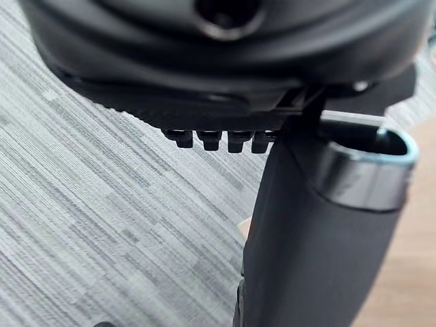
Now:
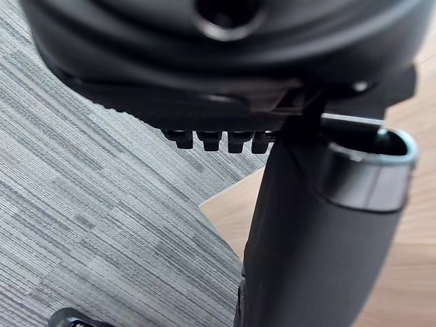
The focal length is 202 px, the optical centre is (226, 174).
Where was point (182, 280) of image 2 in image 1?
[218, 306]
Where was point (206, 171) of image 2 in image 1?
[245, 190]
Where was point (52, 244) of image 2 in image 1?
[100, 256]
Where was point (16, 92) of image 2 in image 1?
[83, 119]
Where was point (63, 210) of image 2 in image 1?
[113, 223]
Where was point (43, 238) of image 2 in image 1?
[93, 249]
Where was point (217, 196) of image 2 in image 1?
hidden
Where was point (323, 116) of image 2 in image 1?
on the gripper
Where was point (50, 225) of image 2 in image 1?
[101, 237]
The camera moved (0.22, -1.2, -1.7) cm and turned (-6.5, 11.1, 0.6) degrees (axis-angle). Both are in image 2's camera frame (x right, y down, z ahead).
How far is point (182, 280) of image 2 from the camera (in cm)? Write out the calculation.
Match in image 1: (218, 306)
Lens distortion: small
Corrected for the turn = (218, 306) rotated by (6.5, -11.1, -0.6) degrees = (181, 278)
Shift in y = 278 - 280 = -2 px, too small to triangulate
Estimated depth ≈ 56.8 cm
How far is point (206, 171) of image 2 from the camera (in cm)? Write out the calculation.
Match in image 1: (245, 190)
Lens distortion: small
Corrected for the turn = (245, 190) rotated by (6.5, -11.1, -0.6) degrees = (206, 167)
Shift in y = 167 - 171 = -4 px, too small to triangulate
Estimated depth ≈ 70.5 cm
